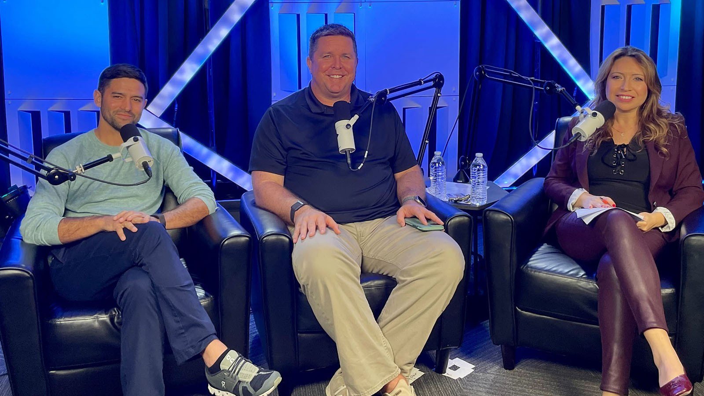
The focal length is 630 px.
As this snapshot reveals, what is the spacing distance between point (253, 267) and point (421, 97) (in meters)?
1.77

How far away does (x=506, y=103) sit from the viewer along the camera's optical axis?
150 inches

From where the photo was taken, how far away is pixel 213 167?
3334mm

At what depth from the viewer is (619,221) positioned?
6.63ft

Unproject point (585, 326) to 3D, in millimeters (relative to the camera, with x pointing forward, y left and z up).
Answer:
(2094, -778, -429)

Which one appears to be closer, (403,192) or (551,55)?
(403,192)

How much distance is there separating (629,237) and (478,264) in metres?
0.92

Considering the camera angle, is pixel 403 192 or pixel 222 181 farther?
pixel 222 181

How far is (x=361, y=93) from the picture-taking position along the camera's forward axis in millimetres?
2590

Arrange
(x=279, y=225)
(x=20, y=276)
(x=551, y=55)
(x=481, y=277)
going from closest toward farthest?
1. (x=20, y=276)
2. (x=279, y=225)
3. (x=481, y=277)
4. (x=551, y=55)

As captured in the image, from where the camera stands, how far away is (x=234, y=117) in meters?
3.51

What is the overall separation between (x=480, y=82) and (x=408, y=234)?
0.95 meters

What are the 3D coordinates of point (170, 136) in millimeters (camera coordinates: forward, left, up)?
(2545, 735, 249)

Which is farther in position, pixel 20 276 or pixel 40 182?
pixel 40 182

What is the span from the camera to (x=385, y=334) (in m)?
1.98

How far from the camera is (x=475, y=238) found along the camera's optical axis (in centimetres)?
252

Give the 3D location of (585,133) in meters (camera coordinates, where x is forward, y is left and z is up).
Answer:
(2.13, -0.79, 0.22)

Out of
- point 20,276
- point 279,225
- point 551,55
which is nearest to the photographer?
point 20,276

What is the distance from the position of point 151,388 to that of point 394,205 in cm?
112

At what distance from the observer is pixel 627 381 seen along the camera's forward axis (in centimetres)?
187

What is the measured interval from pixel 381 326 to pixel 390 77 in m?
1.89

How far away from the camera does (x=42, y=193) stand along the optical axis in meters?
2.09

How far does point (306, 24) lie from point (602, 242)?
6.67 feet
